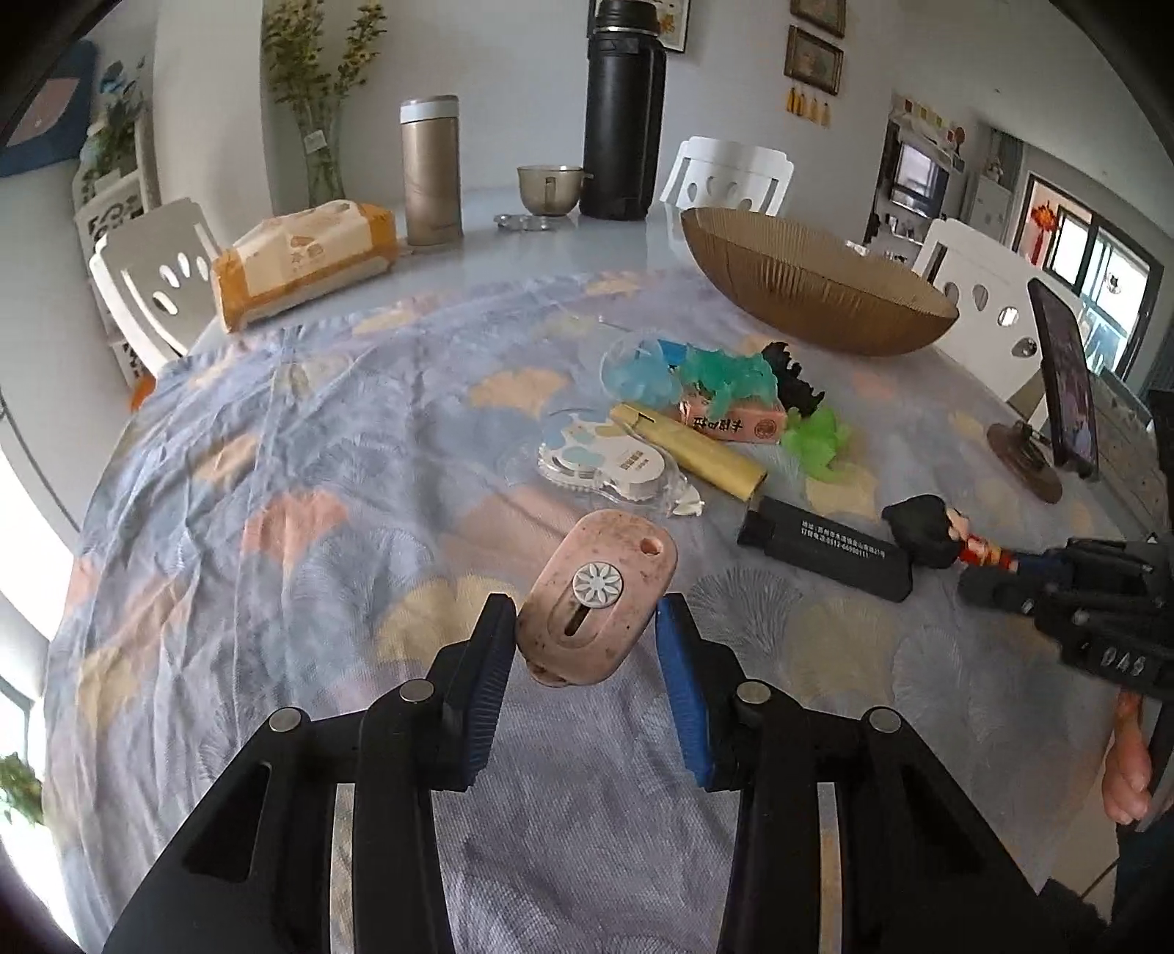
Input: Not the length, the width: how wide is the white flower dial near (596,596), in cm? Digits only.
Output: 1.4
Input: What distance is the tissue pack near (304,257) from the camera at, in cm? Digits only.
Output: 32.5
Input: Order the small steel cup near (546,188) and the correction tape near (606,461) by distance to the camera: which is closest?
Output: correction tape
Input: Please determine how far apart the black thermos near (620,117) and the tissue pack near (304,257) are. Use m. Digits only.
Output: 0.472
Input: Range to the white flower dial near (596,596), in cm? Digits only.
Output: 11.3
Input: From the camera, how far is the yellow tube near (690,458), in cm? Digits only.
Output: 19.7
